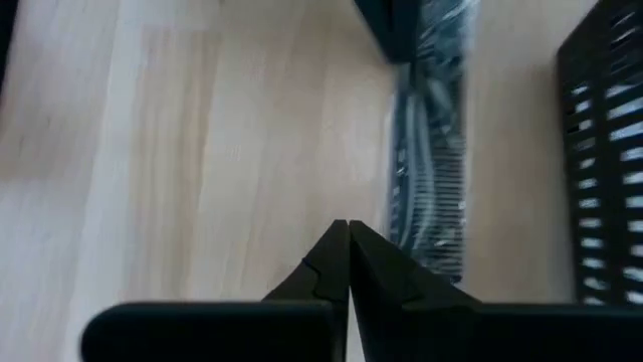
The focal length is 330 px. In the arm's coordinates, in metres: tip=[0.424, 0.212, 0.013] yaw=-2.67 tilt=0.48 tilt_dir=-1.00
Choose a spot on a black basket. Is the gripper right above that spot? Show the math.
Black basket: pixel (601, 49)
Where the gripper would land: (348, 232)
Error right in the image ≈ 0.085 m
Error up in the image ≈ 0.063 m
Image right, in the arm's axes = (cos(yaw), sin(yaw)) = (cos(-2.67), sin(-2.67)) = (-0.891, -0.454)
Image up, in the arm's axes = (-sin(yaw), cos(yaw)) = (0.454, -0.891)
Move = error right × image right + error up × image up = 0.085 × (-0.891, -0.454) + 0.063 × (0.454, -0.891) = (-0.047, -0.095) m
Goal = tip + move = (0.424, 0.212) + (-0.047, -0.095) = (0.377, 0.117) m
Length of the move = √((-0.047)² + (-0.095)²) = 0.106 m
Lined up (within 0.02 m)? 0.106 ≥ 0.02, so no
